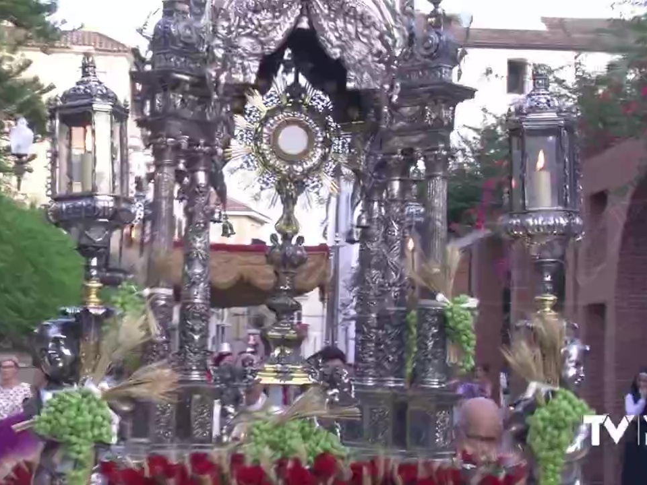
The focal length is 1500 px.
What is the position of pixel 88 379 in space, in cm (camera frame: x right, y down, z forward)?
(-132, 77, 844)

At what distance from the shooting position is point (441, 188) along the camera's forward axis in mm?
11914

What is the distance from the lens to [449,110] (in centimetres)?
1195

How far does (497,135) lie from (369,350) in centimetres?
1425

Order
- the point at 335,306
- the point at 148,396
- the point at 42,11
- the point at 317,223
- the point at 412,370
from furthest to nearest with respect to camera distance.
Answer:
1. the point at 42,11
2. the point at 317,223
3. the point at 335,306
4. the point at 412,370
5. the point at 148,396

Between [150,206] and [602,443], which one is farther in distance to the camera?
[602,443]

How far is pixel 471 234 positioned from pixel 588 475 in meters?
5.02

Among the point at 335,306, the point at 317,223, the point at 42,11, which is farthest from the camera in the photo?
the point at 42,11

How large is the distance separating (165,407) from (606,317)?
12221mm

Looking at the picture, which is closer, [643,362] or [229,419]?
[229,419]

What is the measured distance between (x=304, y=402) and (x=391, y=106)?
4.33 meters

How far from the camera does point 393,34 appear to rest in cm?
1237

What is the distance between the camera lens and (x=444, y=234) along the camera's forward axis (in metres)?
11.7

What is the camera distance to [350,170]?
1312cm

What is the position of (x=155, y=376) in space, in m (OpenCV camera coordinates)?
(-0.95, 0.76, 8.49)

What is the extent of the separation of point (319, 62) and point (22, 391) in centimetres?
384

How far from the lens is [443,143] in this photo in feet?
39.2

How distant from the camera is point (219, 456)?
7.69 m

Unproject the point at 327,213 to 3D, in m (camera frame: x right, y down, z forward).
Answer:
(0.04, -0.31, 16.41)

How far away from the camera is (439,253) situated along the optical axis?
1165cm

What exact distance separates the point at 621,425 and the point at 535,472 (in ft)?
26.7

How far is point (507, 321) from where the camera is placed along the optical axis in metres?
28.2

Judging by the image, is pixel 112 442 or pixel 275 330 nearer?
pixel 112 442
